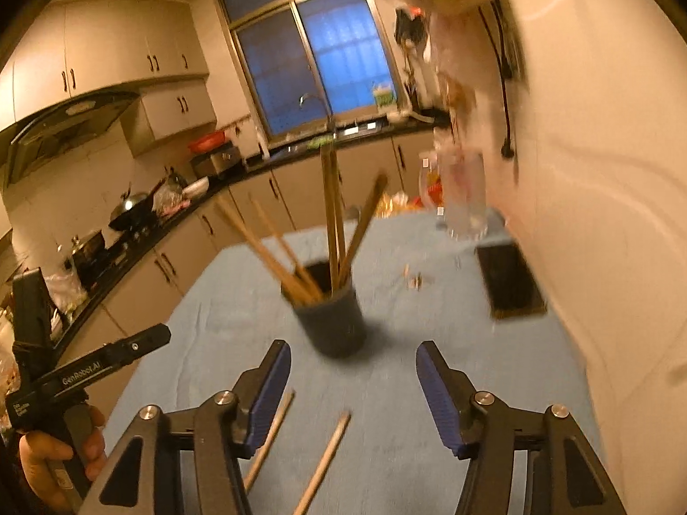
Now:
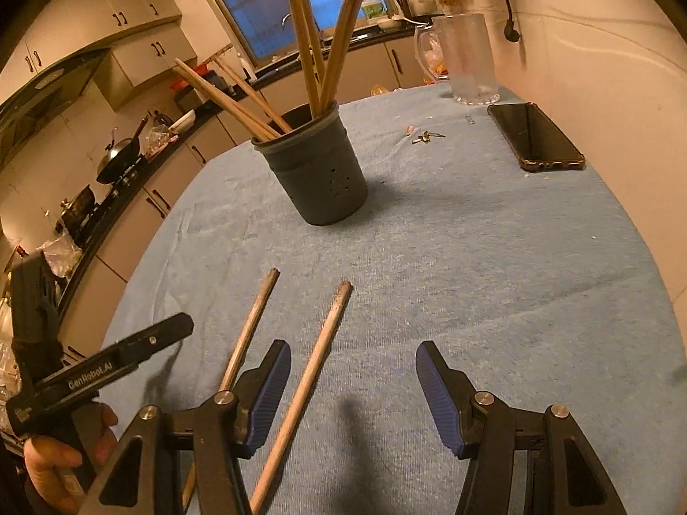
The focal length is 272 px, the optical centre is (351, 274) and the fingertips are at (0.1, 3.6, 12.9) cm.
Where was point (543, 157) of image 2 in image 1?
[510, 308]
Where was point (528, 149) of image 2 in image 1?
[500, 300]
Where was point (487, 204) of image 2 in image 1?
[459, 354]
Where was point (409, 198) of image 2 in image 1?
[399, 344]
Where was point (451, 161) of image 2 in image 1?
[436, 309]
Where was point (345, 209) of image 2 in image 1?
[348, 347]
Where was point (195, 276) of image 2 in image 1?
[216, 375]
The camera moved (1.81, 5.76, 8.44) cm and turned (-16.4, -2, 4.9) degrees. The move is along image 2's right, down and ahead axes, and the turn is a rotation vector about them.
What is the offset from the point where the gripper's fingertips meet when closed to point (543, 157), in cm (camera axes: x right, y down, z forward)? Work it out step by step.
In image 1: (510, 308)
Lens distortion: too large to triangulate
Estimated depth ≈ 20.3 cm
Right of the camera ≈ 19.2 cm
Down from the camera ≈ -11.8 cm
From the fingertips = (right, down, depth) − fingertips = (19.2, -11.8, 20.3) − (0.1, 3.6, 12.9) = (19.1, -15.4, 7.4) cm
Is that point where the fingertips would close? no
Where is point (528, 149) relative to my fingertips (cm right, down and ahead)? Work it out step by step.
In image 1: (500, 300)
Lens distortion: too large to triangulate
Estimated depth ≈ 21.6 cm
Right of the camera ≈ 18.4 cm
Down from the camera ≈ -13.0 cm
From the fingertips = (right, down, depth) − fingertips = (18.4, -13.0, 21.6) − (0.1, 3.6, 12.9) = (18.3, -16.6, 8.7) cm
Is that point where the fingertips would close? no
